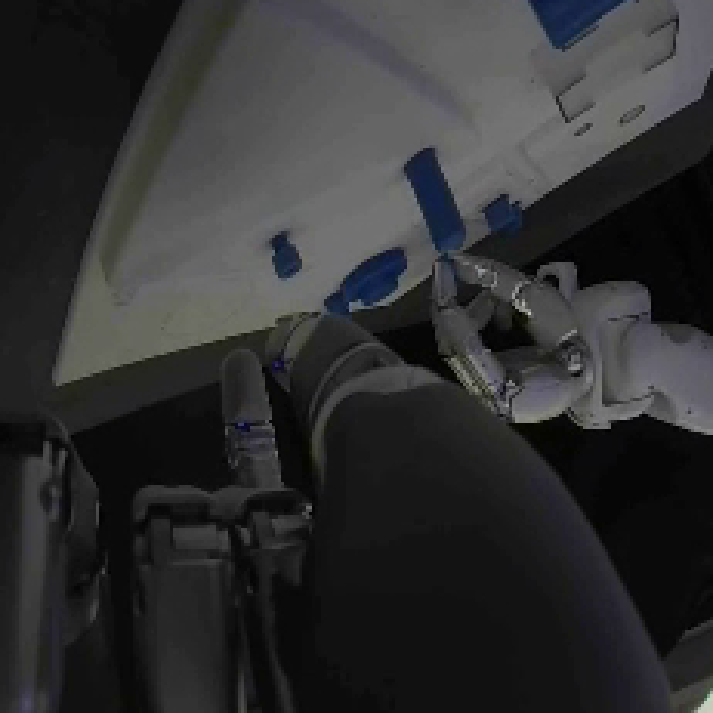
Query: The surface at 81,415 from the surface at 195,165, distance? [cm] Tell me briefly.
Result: About 23.3 centimetres, straight-line.
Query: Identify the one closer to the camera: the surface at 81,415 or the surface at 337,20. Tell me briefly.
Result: Closer: the surface at 337,20
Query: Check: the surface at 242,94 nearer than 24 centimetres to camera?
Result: Yep.
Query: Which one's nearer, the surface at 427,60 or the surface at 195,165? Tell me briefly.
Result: Should be the surface at 195,165.
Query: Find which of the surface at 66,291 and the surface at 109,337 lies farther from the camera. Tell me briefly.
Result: Farther: the surface at 109,337
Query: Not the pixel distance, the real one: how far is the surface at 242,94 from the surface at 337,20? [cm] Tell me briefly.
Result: Around 3.4 centimetres.
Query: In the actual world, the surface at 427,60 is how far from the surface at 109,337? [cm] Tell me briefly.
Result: About 17.4 centimetres, straight-line.
